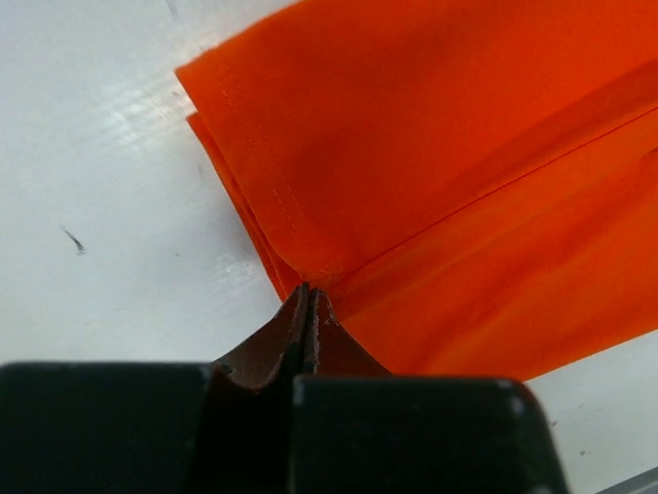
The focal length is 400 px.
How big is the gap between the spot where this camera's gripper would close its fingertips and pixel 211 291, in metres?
0.06

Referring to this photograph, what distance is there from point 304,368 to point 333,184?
0.10 m

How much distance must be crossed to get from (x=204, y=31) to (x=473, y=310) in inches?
6.80

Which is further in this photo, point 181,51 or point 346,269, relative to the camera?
point 346,269

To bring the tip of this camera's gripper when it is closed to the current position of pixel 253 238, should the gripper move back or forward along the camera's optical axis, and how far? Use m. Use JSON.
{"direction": "forward", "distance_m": 0.028}

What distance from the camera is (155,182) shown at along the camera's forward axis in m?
0.17

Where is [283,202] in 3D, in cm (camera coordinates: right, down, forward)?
(-1.9, -2.0, 17.2)

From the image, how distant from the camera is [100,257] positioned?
0.573ft

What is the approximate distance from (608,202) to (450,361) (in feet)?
0.36

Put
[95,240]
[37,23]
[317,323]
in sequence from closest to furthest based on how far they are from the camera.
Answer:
[317,323], [37,23], [95,240]

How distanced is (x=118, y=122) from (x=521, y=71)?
16.4 centimetres

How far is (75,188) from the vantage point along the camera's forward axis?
16.3cm

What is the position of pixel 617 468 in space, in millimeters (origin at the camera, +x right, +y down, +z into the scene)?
(197, 149, 271)

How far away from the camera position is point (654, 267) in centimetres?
20.7

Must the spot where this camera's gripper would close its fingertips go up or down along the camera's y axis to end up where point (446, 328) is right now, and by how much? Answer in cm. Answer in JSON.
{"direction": "down", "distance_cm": 2.3}

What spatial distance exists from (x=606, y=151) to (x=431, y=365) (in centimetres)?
13.2

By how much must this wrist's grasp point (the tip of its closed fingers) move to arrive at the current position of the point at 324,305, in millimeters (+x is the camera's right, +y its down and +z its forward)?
(5, -1, -25)

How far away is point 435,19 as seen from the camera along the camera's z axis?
0.15 meters

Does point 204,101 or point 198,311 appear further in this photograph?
point 198,311

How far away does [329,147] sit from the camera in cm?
16.7

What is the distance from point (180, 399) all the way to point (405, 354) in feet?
0.61

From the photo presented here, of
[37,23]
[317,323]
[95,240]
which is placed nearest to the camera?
[317,323]

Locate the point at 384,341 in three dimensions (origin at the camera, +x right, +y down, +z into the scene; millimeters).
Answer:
(28, 46, 203)

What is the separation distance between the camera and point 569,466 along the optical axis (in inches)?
10.41

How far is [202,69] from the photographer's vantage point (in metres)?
0.15

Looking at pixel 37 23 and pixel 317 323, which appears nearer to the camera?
pixel 317 323

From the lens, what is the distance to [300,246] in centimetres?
17.7
